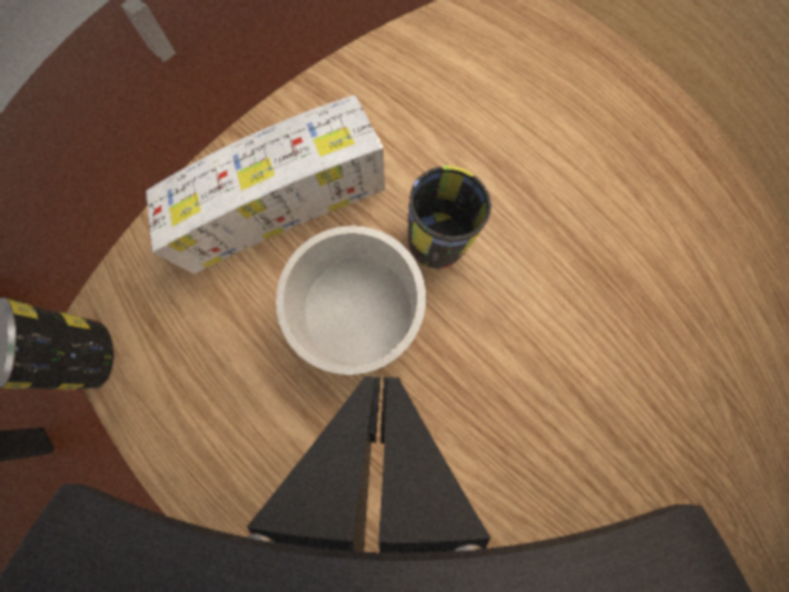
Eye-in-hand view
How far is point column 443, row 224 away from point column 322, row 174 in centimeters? 9.9 cm
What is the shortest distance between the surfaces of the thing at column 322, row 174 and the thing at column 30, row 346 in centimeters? 10.9 cm
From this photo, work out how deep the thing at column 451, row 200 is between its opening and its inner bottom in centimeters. 6.3 cm
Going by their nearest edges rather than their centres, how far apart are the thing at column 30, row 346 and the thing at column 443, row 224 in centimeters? 28.0 cm
